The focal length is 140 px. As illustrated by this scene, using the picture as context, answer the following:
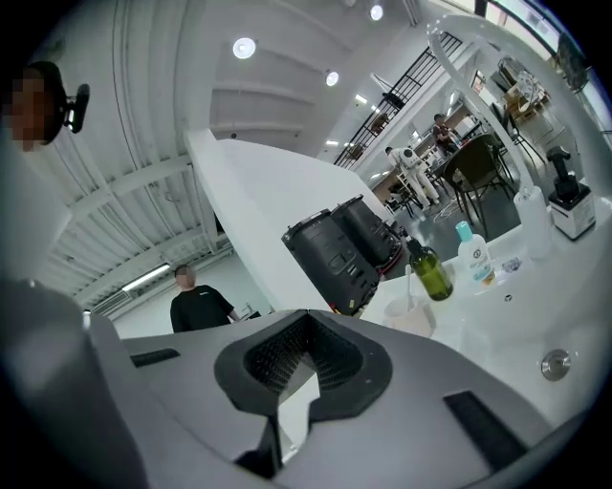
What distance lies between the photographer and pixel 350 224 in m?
1.757

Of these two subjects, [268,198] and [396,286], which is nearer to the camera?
[396,286]

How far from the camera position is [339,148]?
5.511 m

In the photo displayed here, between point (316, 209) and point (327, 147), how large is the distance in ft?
16.086

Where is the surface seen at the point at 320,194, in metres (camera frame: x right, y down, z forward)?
(0.251, -0.853, 2.605)

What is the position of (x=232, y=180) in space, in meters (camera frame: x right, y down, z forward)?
(-0.536, -0.427, 0.930)

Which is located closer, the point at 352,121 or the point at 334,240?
the point at 334,240

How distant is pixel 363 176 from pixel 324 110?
3036 mm

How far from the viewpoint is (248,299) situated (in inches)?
140.06

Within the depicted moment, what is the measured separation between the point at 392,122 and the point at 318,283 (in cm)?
534.1

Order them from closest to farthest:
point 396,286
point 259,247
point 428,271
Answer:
point 428,271
point 396,286
point 259,247

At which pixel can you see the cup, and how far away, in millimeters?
[412,316], 249 millimeters

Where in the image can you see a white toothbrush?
(408, 286)

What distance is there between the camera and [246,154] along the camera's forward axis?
233.0 centimetres

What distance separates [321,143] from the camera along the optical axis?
551.9cm

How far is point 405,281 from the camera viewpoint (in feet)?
1.180

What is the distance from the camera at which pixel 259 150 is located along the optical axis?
2.552 metres

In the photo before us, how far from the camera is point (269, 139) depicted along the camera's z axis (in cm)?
502.3
